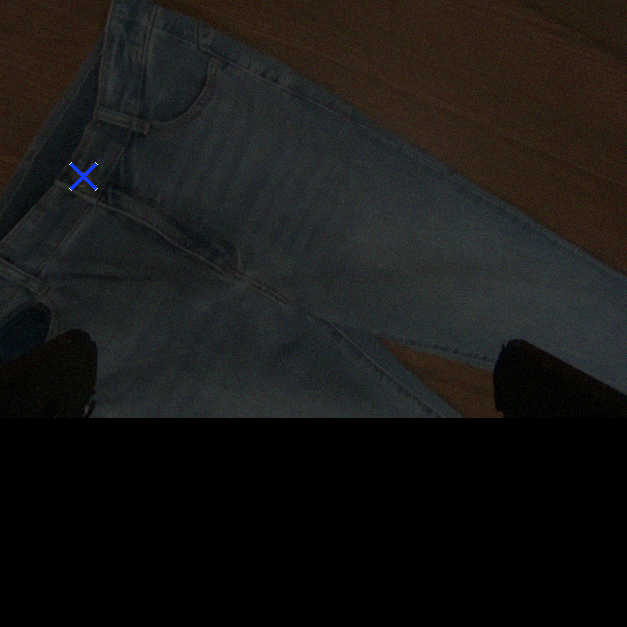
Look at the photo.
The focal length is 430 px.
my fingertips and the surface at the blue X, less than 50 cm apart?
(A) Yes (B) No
A
